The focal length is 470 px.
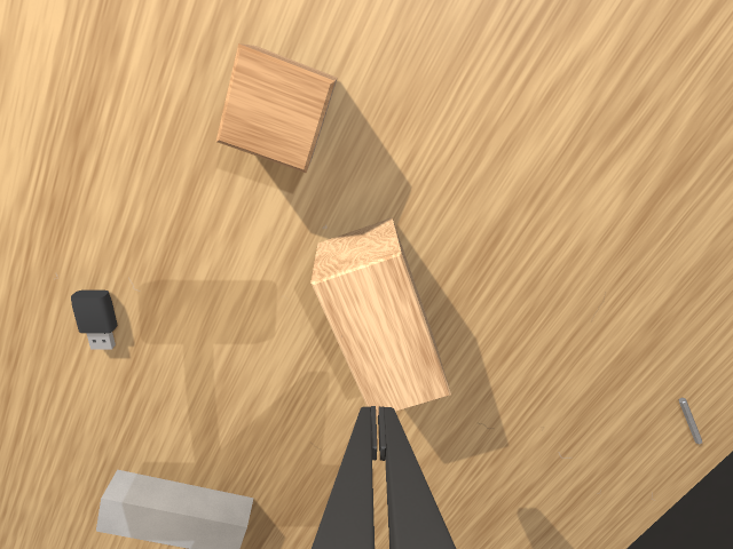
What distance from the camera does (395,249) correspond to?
0.207m

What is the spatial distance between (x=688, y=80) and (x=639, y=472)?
25.7 cm

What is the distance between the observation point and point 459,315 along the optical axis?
274mm

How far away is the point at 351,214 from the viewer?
0.247 metres

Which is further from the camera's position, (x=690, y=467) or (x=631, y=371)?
(x=690, y=467)

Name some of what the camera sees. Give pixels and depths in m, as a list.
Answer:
- block (379, 317): 0.215 m
- cube (275, 108): 0.188 m
- plug (95, 317): 0.256 m

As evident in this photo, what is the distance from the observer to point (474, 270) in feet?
0.861

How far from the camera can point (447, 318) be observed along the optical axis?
27.5 centimetres

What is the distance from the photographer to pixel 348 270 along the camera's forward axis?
20.6 cm

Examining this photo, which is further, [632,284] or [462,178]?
[632,284]

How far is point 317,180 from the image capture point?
0.783 ft

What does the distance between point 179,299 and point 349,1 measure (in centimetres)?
17.4

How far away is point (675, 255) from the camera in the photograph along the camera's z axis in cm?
26.2

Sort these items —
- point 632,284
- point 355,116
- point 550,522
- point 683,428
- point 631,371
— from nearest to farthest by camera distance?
point 355,116
point 632,284
point 631,371
point 683,428
point 550,522

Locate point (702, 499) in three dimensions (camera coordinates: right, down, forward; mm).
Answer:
(1104, 739, 1559)

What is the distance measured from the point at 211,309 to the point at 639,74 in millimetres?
248

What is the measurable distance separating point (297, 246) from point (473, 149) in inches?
4.06

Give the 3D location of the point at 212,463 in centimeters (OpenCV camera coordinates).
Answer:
(-10.2, 12.6, 31.6)
